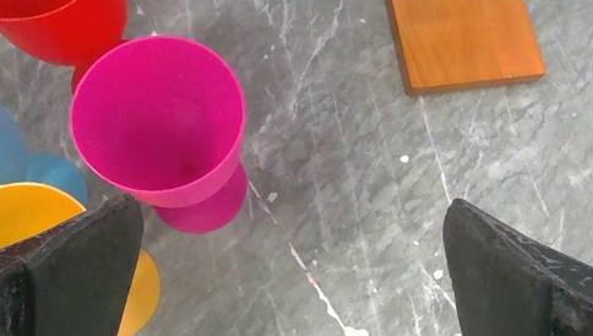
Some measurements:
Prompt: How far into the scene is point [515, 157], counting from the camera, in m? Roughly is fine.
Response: 0.44

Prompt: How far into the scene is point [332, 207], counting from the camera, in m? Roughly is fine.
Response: 0.42

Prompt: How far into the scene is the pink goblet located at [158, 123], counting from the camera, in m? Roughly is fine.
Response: 0.33

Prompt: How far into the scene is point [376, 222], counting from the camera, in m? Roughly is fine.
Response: 0.42

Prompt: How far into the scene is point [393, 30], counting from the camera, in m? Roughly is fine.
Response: 0.45

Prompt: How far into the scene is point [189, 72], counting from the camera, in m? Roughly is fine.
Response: 0.30

